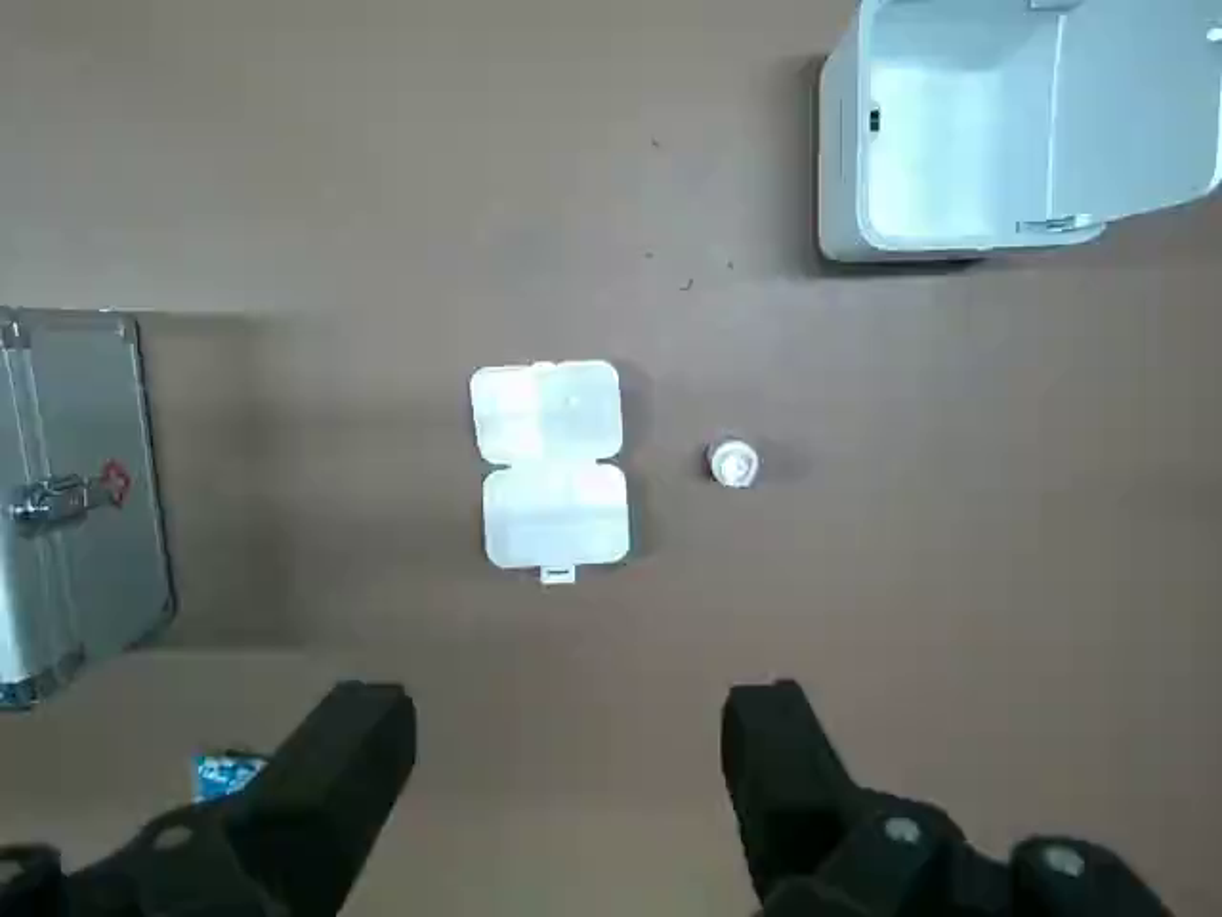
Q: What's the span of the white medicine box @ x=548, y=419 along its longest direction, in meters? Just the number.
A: 0.163
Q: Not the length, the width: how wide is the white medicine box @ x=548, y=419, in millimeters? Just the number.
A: 100
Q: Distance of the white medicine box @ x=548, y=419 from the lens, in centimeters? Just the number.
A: 55.2
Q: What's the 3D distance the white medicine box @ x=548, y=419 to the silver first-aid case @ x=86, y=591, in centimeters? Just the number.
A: 33.7
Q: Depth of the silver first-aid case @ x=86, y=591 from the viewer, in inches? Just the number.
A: 19.6
